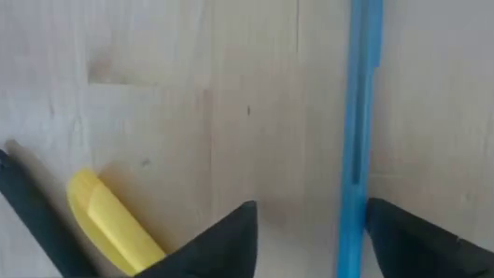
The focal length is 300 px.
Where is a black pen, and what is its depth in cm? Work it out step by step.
Position in the image: (27, 219)
Opposite edges: (23, 222), (49, 203)
Size in the image = √((49 − 23)² + (222 − 203)²) = 32 px
Actual size ≈ 1.1 cm
Distance from the camera = focal length × actual size / size in the image = 300 × 1.1 / 32 = 10.3 cm
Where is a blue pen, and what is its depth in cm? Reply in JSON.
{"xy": [356, 140], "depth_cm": 9.1}
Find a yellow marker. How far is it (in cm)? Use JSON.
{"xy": [111, 224], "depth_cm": 9.9}
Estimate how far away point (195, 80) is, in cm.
9.3
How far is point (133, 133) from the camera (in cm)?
9.9
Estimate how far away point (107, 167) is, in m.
0.10
